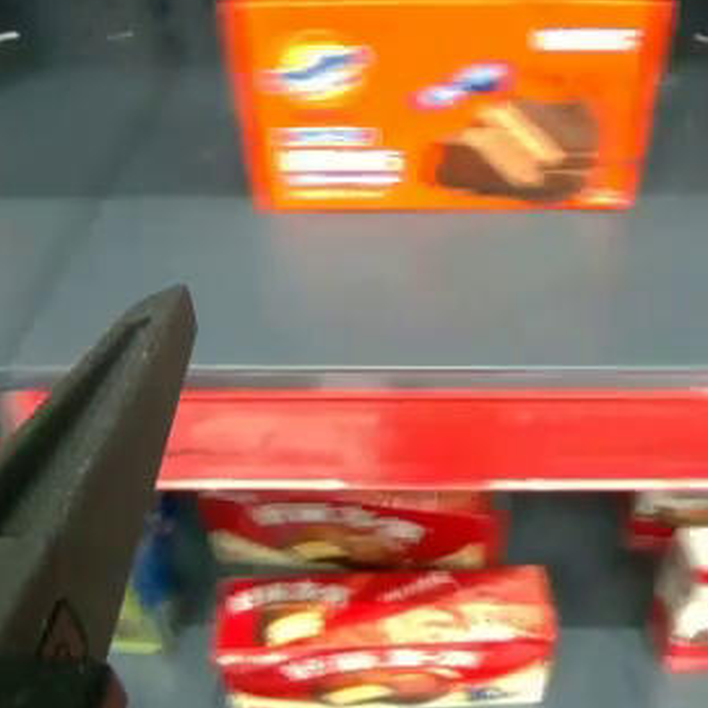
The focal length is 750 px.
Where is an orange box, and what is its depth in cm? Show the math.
Pixel: (440, 87)
Edge pixels: (235, 91), (654, 91)
Apparent size = 654 − 235 = 419 px
Actual size ≈ 18.1 cm
Depth = focal length × actual size / apparent size = 750 × 18.1 / 419 = 32.4 cm
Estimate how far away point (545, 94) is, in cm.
32.6
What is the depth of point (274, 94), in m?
0.319
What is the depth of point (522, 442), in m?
0.285
